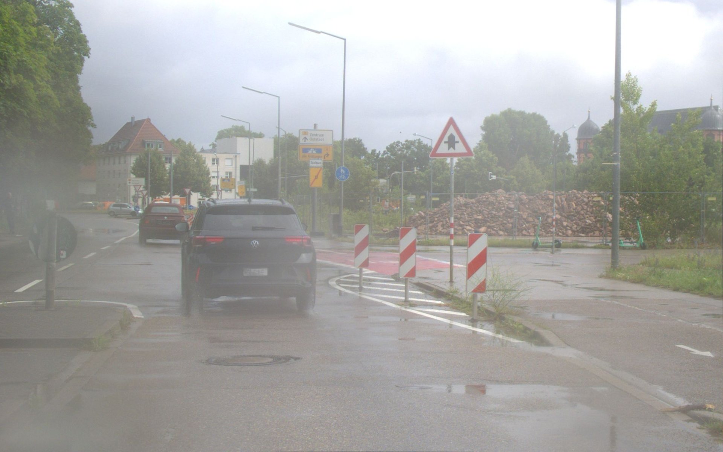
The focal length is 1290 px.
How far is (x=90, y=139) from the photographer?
65398mm

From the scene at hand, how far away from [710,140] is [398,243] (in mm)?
29998

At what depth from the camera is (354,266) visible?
2255 centimetres

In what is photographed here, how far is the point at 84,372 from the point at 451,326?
8.88m

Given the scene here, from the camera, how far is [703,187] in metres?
47.0

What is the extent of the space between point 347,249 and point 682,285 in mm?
5789

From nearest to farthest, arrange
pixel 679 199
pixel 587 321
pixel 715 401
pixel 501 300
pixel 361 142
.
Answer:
pixel 715 401 < pixel 587 321 < pixel 501 300 < pixel 361 142 < pixel 679 199

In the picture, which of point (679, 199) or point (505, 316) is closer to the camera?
point (505, 316)

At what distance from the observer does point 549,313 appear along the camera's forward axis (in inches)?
638

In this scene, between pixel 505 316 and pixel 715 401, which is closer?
pixel 715 401

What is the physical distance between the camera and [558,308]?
16724 mm

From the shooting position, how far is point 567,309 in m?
16.9

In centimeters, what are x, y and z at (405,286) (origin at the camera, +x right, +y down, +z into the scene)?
(70, 97, 1939)

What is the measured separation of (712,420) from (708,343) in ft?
14.7

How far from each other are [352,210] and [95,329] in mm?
9413

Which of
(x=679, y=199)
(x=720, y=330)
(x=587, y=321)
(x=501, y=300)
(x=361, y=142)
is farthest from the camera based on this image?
(x=679, y=199)

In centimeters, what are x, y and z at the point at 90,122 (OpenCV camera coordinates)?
(-1362, -495, 6539)

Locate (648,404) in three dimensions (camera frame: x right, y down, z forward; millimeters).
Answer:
(2151, 1352, 9582)

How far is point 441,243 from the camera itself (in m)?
19.4

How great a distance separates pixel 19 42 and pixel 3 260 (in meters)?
32.6

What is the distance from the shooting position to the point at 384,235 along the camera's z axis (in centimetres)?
2264

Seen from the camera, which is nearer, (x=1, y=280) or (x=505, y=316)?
(x=1, y=280)

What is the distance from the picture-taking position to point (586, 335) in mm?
16078
